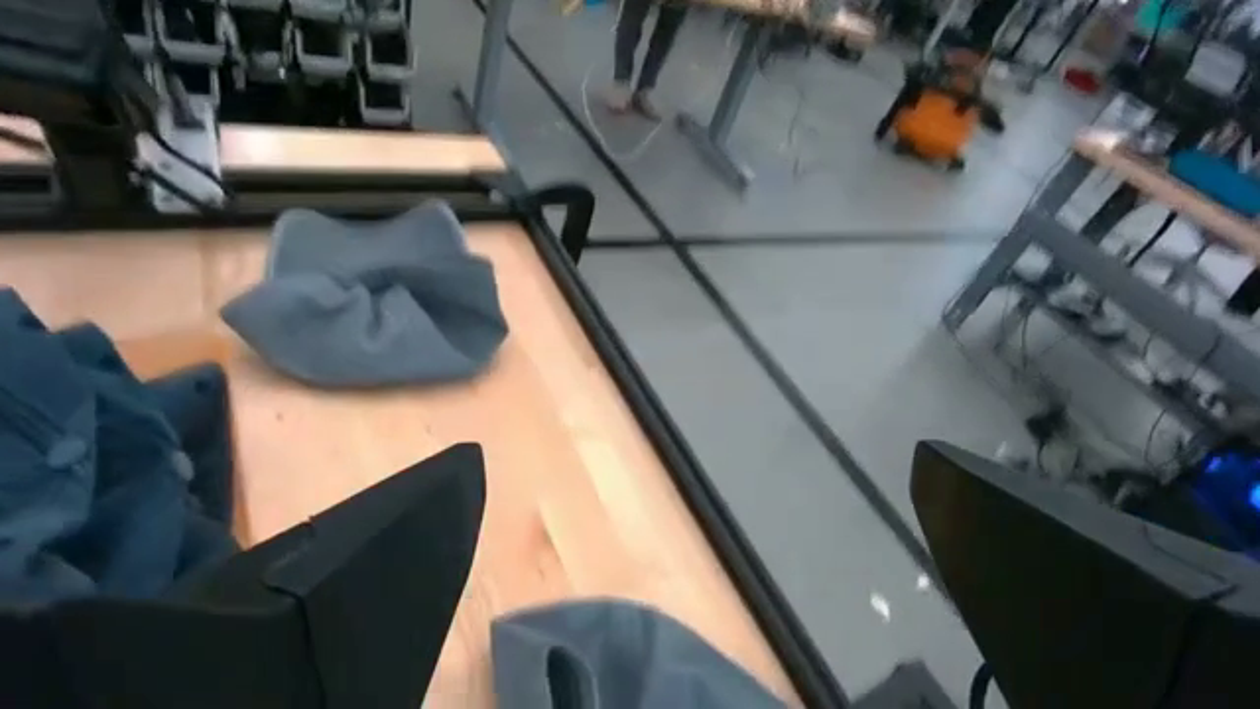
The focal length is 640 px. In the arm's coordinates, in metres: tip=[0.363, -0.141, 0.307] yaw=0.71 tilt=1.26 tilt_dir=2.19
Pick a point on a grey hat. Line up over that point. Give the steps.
Grey hat: pixel (369, 314)
Where the gripper would land: below the picture
Gap right in the picture ~ -0.156 m
Gap up in the picture ~ 0.331 m
Picture right, in the arm's axes = (cos(yaw), sin(yaw)) = (cos(0.71), sin(0.71)) = (0.758, 0.652)
Picture up, in the arm's axes = (-sin(yaw), cos(yaw)) = (-0.652, 0.758)
Move = gap right * picture right + gap up * picture up = -0.156 * (0.758, 0.652) + 0.331 * (-0.652, 0.758) = (-0.334, 0.149) m
Goal = tip + move = (0.363, -0.141) + (-0.334, 0.149) = (0.029, 0.008) m
Distance to move = sqrt((-0.334)**2 + 0.149**2) = 0.366 m
Already lined up (within 0.02 m)? 0.366 >= 0.02, so no
